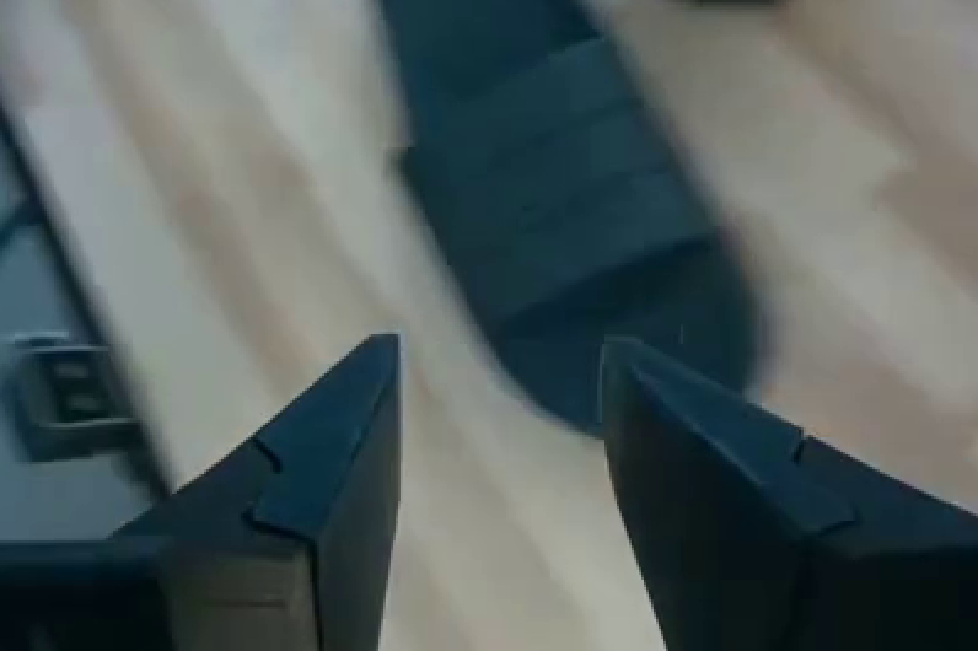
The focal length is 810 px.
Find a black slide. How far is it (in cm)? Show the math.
Location: (581, 239)
Endpoints: (425, 215), (637, 96)
Span in pixels = sqrt((637 - 425)**2 + (215 - 96)**2) = 243 px
Physical span ~ 8.2 cm
Depth = focal length * physical span / span in pixels = 810 * 8.2 / 243 = 27.3 cm
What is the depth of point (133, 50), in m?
0.431
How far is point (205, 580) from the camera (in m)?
0.036
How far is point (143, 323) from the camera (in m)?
0.397
